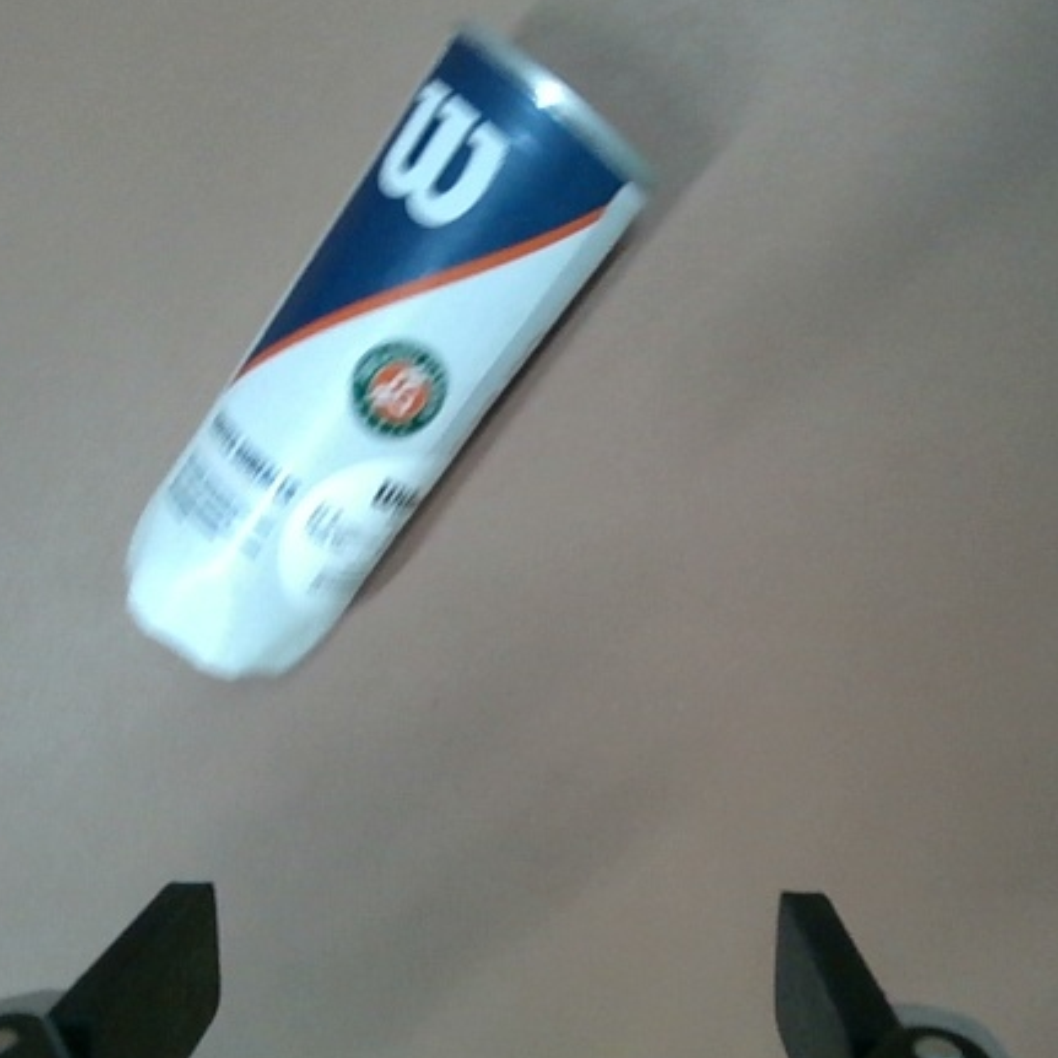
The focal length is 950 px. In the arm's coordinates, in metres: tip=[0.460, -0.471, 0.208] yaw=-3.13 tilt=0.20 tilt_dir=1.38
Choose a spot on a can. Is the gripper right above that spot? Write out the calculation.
Can: pixel (492, 204)
Where the gripper would land: (552, 588)
Gap right in the picture ≈ -0.010 m
Gap up in the picture ≈ 0.133 m
Picture right, in the arm's axes = (cos(yaw), sin(yaw)) = (cos(-3.13), sin(-3.13)) = (-1.000, -0.012)
Picture up, in the arm's axes = (-sin(yaw), cos(yaw)) = (0.012, -1.000)
Move = gap right × picture right + gap up × picture up = -0.010 × (-1.000, -0.012) + 0.133 × (0.012, -1.000) = (0.012, -0.133) m
Target = tip + move = (0.460, -0.471) + (0.012, -0.133) = (0.472, -0.604) m
Length of the move = √(0.012² + (-0.133)²) = 0.134 m
Lined up (within 0.02 m)? 0.134 ≥ 0.02, so no
